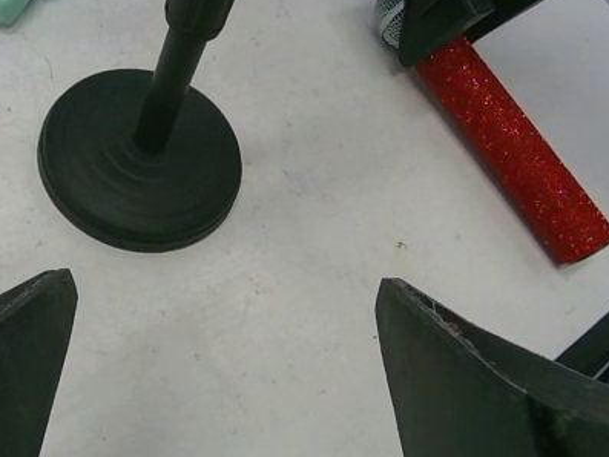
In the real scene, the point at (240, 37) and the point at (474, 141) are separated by 6.9 inches, point to point.
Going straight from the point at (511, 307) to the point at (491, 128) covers 4.7 inches.
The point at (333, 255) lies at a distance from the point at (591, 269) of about 8.0 inches.
